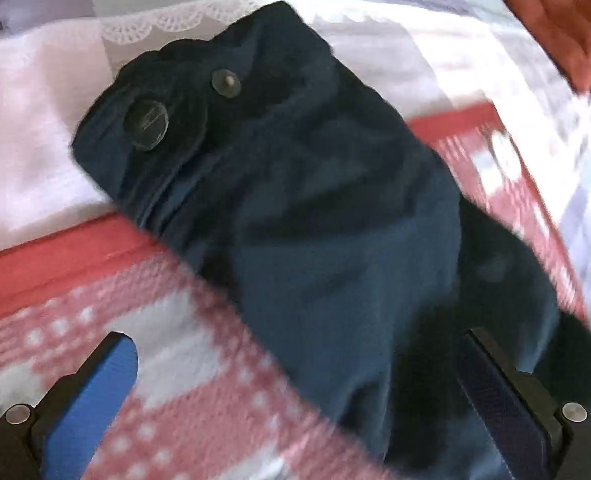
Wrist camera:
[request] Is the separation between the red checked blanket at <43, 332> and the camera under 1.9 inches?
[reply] No.
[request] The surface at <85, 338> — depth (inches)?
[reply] It's about 5.0 inches away.
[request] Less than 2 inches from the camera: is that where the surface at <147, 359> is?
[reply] No.
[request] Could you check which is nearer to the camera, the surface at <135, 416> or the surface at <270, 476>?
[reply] I'd say the surface at <135, 416>.
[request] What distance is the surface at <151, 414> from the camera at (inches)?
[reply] Maybe 5.1 inches.
